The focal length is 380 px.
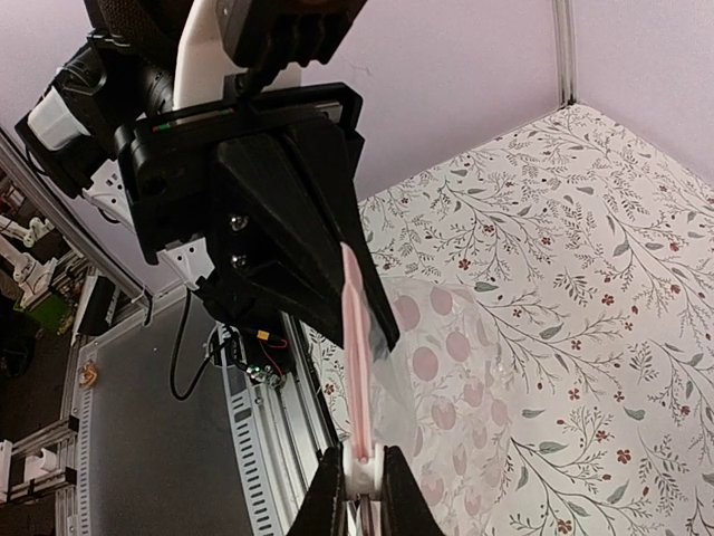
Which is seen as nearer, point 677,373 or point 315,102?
point 315,102

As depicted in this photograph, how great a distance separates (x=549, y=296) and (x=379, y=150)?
0.412 meters

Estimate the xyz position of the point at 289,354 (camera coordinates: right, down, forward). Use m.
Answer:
(-0.096, 0.124, 0.518)

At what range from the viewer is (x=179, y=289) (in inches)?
27.44

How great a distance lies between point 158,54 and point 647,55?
73.0 centimetres

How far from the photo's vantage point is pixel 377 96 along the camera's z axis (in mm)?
624

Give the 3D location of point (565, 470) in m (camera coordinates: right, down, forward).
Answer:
(0.214, 0.212, 0.315)

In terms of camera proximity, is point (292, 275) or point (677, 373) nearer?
point (292, 275)

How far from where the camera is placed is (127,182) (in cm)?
11.1

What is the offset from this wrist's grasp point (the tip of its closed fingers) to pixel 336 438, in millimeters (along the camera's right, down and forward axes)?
(-28, 160, 342)

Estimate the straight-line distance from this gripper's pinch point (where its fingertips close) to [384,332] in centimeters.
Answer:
3.9

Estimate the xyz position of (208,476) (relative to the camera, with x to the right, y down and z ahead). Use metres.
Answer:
(-0.204, 0.285, 0.435)

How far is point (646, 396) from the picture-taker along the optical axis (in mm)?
323

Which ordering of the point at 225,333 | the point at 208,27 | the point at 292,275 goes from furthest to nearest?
1. the point at 225,333
2. the point at 292,275
3. the point at 208,27

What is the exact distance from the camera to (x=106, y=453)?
502 mm

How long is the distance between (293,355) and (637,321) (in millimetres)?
459

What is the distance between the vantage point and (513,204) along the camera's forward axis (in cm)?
56.5

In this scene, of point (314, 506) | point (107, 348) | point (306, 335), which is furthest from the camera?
point (107, 348)

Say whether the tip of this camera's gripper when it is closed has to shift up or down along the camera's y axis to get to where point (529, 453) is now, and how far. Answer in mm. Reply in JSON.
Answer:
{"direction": "down", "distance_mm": 147}

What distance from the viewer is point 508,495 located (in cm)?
32.1

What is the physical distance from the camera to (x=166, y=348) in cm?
61.0

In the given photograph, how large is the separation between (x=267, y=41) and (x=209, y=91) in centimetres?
4.3

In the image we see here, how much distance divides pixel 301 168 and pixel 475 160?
61.2cm

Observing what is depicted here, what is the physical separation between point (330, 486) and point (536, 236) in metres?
0.522

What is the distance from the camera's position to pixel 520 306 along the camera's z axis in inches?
17.93

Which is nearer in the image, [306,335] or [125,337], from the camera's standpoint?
[306,335]

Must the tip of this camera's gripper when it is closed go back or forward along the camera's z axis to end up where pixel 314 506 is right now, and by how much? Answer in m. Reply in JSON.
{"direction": "back", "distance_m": 0.028}
